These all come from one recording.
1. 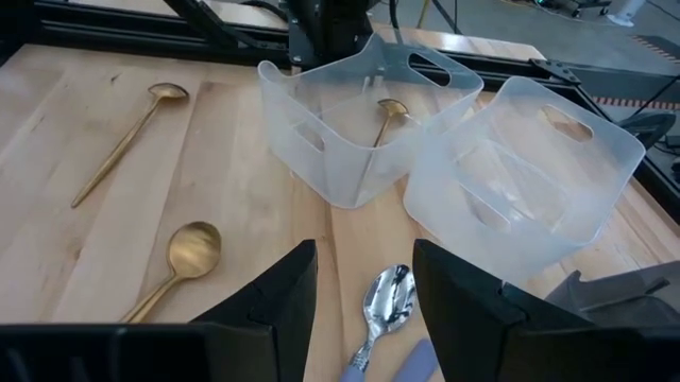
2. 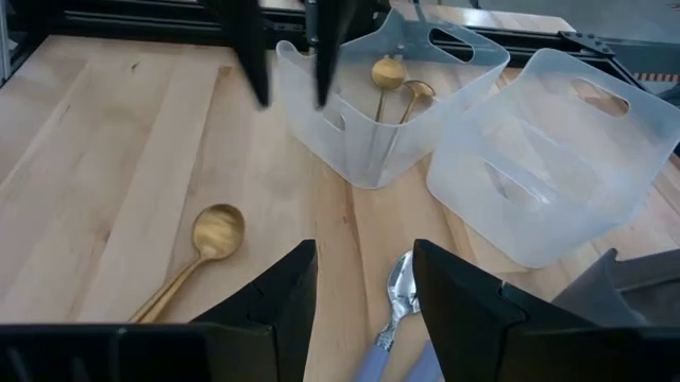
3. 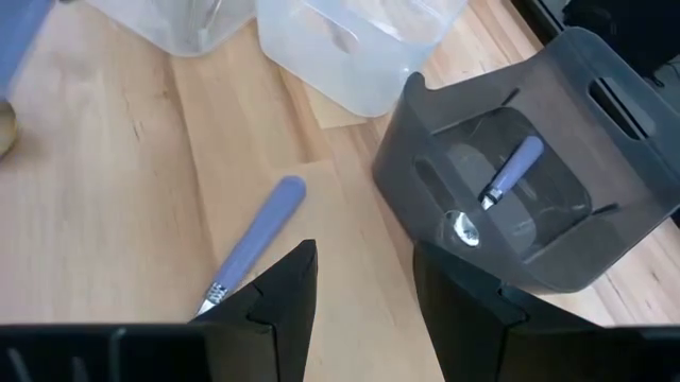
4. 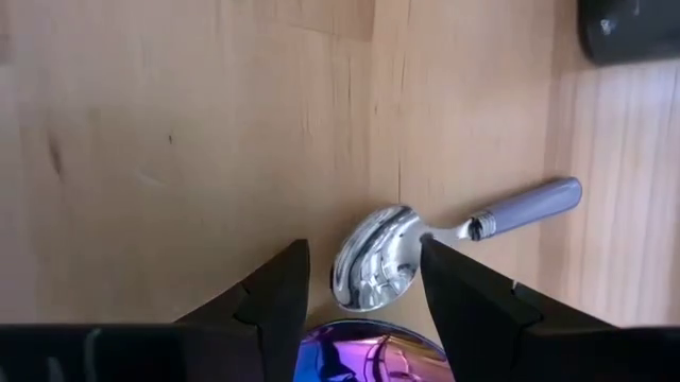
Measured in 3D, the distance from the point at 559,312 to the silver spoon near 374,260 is 59 millimetres.
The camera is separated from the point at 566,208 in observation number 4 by 182 millimetres.
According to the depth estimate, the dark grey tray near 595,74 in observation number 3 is 264 millimetres from the camera.
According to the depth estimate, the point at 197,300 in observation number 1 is 234 millimetres from the camera.
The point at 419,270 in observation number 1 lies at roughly 102 millimetres from the camera.
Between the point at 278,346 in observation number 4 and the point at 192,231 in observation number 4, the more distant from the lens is the point at 192,231 in observation number 4.
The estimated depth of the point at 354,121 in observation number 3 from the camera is 274 millimetres.
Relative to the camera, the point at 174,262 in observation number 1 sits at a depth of 238 millimetres.
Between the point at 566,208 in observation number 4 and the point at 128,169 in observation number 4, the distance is 200 millimetres.
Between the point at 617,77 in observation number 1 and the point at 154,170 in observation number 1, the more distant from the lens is the point at 617,77 in observation number 1.
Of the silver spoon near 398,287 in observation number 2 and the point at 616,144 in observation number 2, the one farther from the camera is the point at 616,144 in observation number 2.
